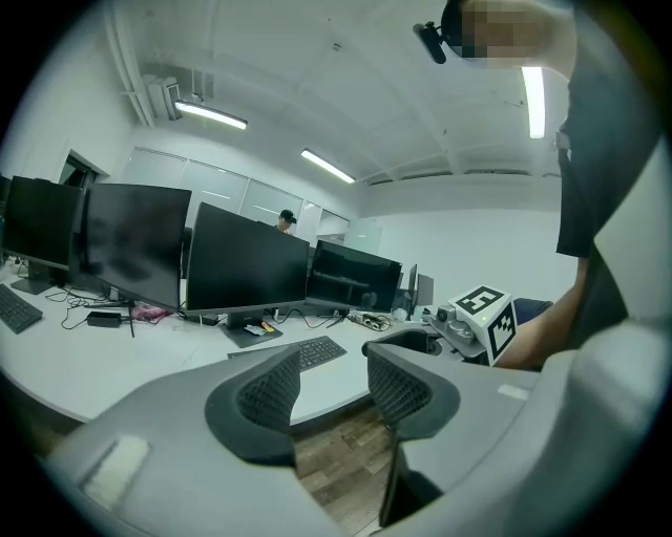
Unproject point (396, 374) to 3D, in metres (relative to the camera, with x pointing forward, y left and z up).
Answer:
(0.067, -0.030, -0.054)

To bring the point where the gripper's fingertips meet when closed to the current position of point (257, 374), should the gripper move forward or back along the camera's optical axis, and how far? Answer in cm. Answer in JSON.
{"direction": "back", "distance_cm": 4.4}

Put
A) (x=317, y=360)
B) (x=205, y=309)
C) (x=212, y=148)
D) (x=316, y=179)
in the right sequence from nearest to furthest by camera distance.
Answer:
(x=205, y=309) < (x=317, y=360) < (x=212, y=148) < (x=316, y=179)

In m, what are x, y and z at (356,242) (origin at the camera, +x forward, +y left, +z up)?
(3.916, -0.501, 0.614)

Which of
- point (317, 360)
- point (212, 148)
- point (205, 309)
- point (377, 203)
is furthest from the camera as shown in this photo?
point (377, 203)

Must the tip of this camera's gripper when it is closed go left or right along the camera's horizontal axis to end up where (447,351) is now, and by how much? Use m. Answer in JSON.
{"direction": "right", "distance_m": 0.118}

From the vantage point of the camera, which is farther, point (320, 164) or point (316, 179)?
point (316, 179)

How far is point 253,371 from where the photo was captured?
0.219ft

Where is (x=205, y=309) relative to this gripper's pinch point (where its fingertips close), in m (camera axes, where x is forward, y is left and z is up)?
(0.263, 0.388, -0.071)

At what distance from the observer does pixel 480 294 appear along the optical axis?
6.70 inches

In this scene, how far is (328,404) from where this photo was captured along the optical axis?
1.063 ft

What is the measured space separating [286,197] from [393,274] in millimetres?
2910

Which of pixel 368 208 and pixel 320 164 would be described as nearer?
pixel 320 164

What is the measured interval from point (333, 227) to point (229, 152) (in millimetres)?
2781

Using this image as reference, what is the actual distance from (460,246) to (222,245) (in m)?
3.120

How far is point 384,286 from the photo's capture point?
1.024 meters

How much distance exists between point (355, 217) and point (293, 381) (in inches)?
170.86

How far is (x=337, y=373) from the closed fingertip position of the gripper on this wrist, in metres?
0.459

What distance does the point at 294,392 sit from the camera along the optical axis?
0.310 feet

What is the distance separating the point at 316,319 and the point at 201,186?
10.092ft

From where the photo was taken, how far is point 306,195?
3302mm

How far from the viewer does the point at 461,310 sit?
0.169 metres

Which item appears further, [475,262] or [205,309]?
[475,262]

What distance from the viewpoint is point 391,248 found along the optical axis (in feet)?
10.838

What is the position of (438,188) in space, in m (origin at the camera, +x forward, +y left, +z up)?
(2.755, -2.117, 1.646)

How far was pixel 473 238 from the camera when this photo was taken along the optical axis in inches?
85.01

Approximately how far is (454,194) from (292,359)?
365.2 cm
